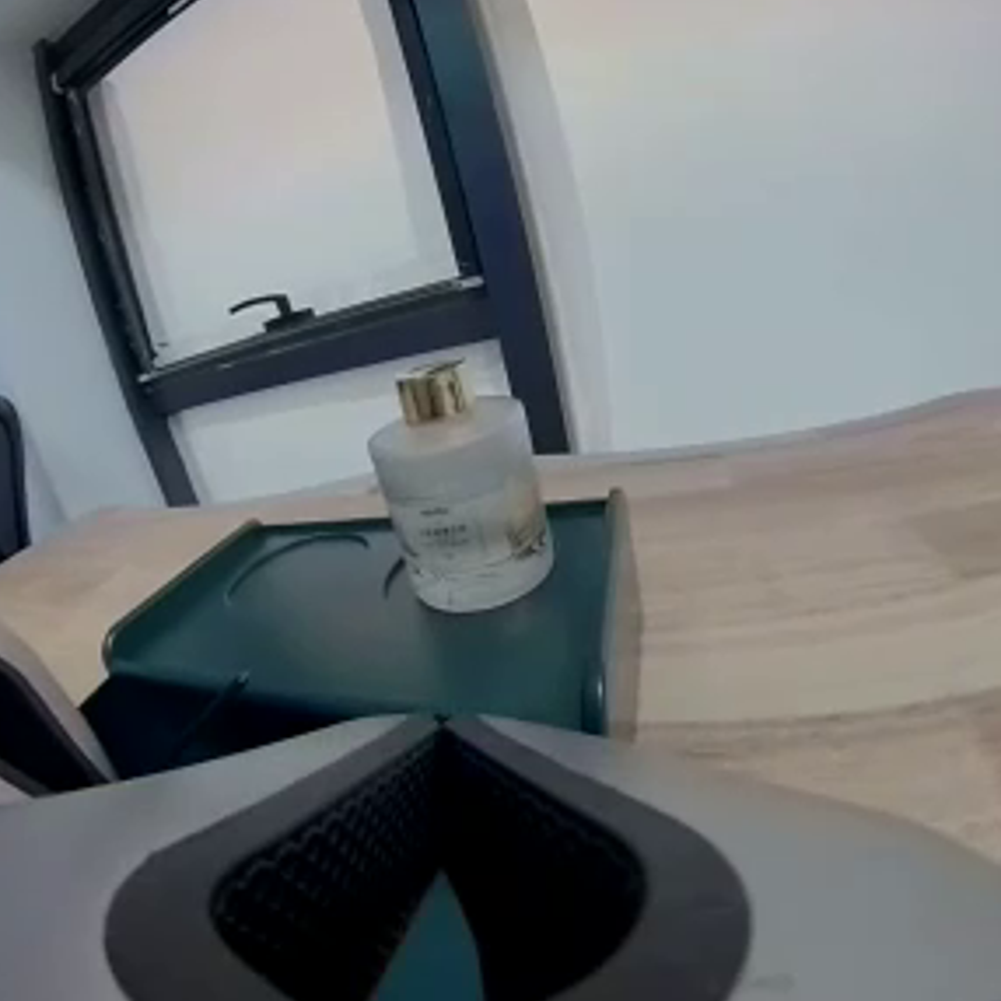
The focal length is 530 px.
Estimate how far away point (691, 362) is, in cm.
78.1
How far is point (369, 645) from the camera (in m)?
0.207
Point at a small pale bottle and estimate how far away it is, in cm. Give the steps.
Pixel: (456, 474)
Edges: (429, 370), (496, 605)
Apparent span = sqrt((496 - 429)^2 + (605 - 370)^2) = 244 px
Actual span: about 9.7 cm
Distance = focal length * actual span / apparent span = 530 * 9.7 / 244 = 21.1 cm
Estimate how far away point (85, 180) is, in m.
0.926
